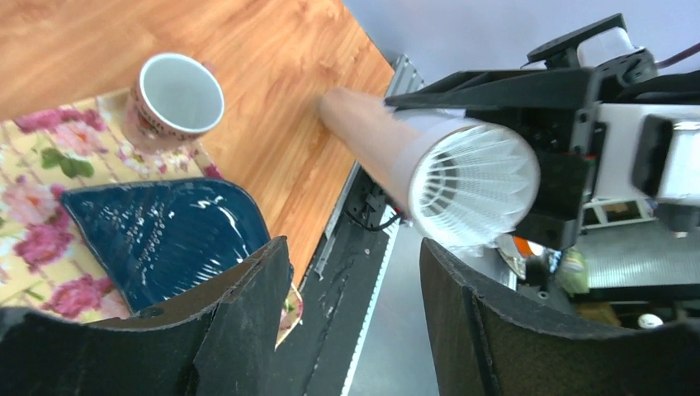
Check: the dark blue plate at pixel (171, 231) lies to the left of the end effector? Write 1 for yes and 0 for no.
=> 1
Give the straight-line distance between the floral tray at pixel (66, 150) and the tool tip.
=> 29.0cm
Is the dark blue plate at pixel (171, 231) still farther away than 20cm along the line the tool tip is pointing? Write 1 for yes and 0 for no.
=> 0
